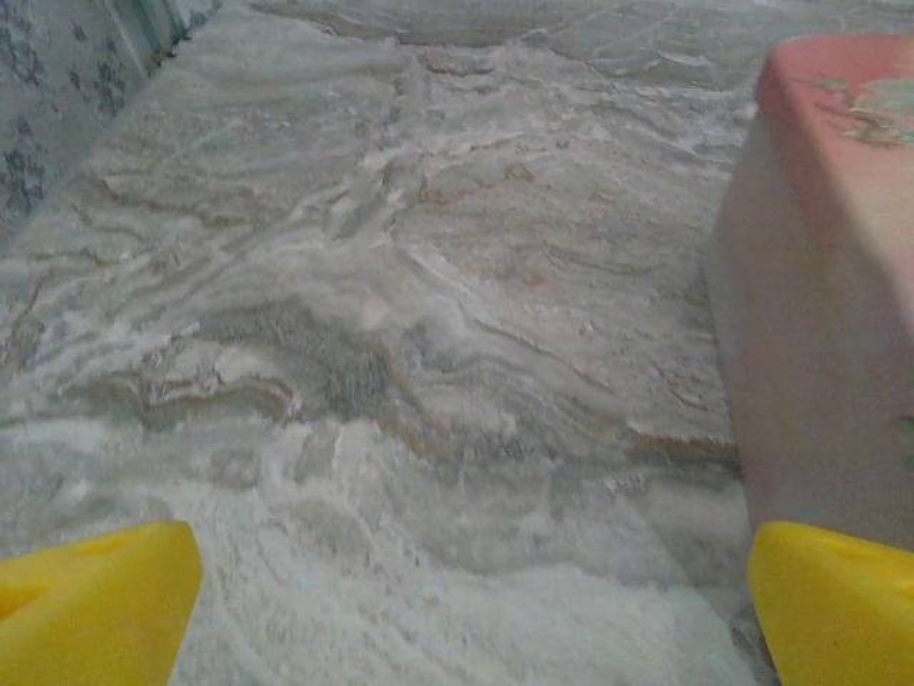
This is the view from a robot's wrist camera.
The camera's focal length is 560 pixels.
**What's the left-right separation from the fingertips to the pink box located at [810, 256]?
A. 83 mm to the left B. 83 mm to the right**
B.

**How much farther forward along the gripper's pointing direction is the pink box than the fingertips?
A. 36 mm B. 64 mm C. 20 mm**
B.

